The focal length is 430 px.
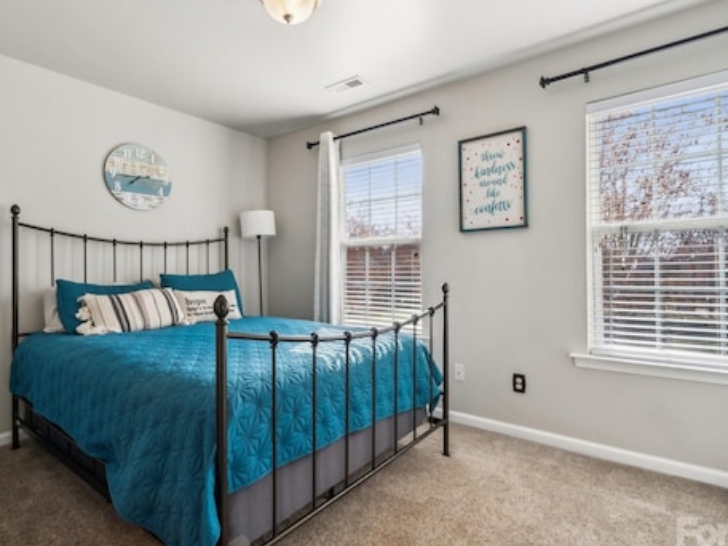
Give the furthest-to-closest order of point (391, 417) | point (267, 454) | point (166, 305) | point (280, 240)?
1. point (280, 240)
2. point (166, 305)
3. point (391, 417)
4. point (267, 454)

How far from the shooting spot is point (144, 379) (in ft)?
5.09

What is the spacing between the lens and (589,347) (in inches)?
102

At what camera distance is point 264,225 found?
3700mm

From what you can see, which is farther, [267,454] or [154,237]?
[154,237]

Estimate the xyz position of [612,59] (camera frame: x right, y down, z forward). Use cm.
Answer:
(136, -118, 250)

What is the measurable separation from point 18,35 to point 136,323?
1739mm

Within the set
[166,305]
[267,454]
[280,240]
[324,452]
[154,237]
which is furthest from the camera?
[280,240]

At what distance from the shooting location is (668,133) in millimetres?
2392

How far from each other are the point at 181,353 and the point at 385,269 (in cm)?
188

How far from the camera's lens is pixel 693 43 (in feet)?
7.55

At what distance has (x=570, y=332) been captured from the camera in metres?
2.64

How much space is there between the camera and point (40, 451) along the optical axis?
2411 millimetres

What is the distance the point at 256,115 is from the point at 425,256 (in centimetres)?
185

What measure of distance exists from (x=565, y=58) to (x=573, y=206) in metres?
0.88

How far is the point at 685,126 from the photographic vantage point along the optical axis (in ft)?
7.72

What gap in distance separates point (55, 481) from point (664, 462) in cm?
313

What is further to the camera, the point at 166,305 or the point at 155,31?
the point at 166,305

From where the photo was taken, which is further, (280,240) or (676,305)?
(280,240)

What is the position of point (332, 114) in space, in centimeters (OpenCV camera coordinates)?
(-28, -133, 360)

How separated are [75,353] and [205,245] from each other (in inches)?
70.0

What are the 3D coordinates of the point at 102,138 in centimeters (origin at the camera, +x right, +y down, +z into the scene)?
(-187, -96, 293)

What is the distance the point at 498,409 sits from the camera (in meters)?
2.89
